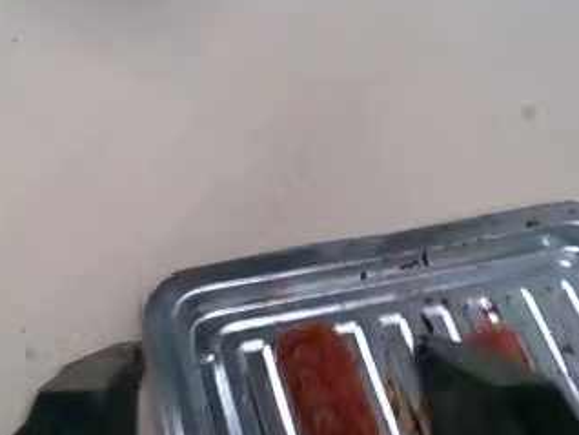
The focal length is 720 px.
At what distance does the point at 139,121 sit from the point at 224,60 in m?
0.039

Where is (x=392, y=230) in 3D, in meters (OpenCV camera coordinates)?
(0.029, 0.004, 0.206)

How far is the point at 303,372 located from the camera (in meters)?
0.165

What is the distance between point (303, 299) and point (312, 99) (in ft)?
0.254

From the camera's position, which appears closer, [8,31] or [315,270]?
[315,270]

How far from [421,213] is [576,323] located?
0.169ft

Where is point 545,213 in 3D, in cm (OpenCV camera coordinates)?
(7.2, -0.1, 20.8)

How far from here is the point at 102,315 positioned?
0.174 metres

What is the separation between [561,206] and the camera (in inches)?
8.27

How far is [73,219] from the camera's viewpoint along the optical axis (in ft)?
0.630

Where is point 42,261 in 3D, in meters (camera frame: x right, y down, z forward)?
(-0.064, 0.011, 0.182)

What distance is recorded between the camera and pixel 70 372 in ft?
0.278

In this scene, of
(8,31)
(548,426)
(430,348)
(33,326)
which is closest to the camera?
(548,426)

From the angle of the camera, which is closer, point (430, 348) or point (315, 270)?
point (430, 348)

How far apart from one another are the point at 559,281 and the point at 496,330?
0.094 ft

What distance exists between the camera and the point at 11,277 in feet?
0.583

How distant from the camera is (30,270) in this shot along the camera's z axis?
0.180m

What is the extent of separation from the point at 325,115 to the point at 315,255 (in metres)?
0.060

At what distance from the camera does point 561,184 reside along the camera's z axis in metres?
0.233

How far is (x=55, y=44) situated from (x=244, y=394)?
0.136 metres

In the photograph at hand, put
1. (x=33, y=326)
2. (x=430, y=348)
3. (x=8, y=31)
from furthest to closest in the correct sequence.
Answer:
(x=8, y=31), (x=33, y=326), (x=430, y=348)

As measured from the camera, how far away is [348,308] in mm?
185
